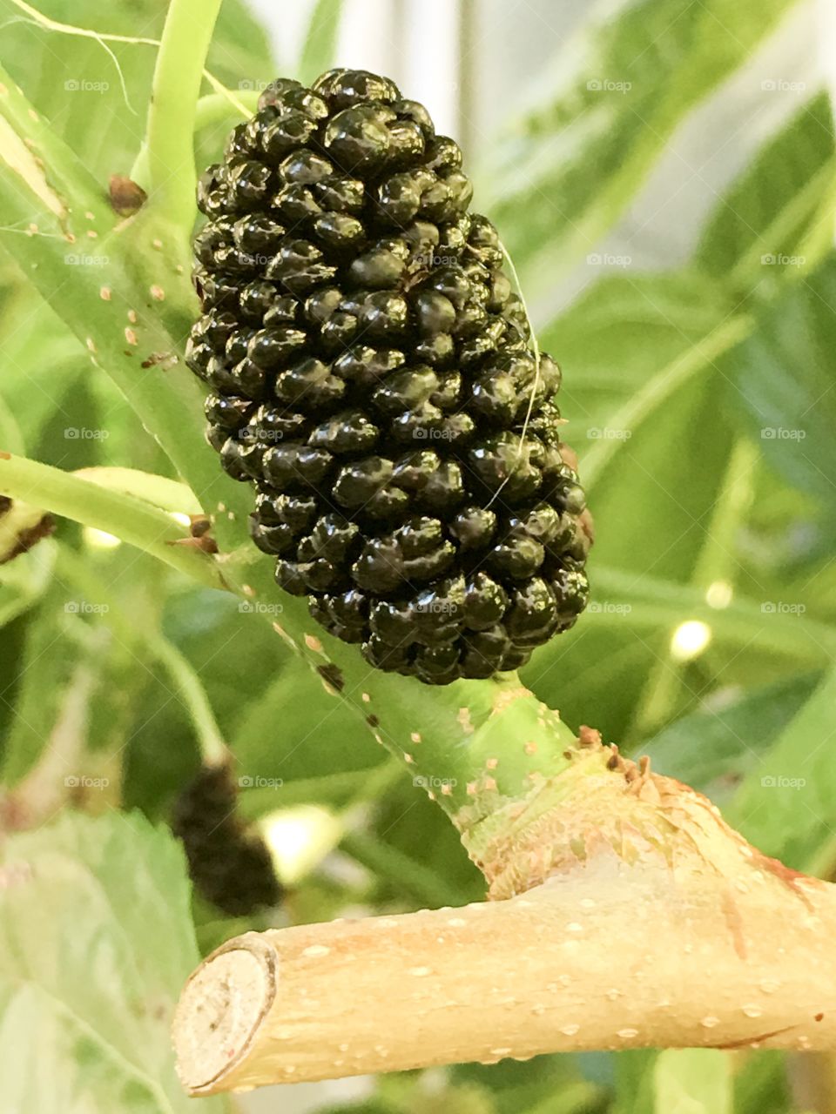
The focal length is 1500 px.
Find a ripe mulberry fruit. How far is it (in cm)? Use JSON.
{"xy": [383, 385], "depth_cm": 6.3}
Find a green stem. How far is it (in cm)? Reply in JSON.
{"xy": [192, 700], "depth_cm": 7.9}
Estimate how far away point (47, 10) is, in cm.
8.0
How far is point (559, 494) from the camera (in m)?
0.067
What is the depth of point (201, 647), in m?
0.079
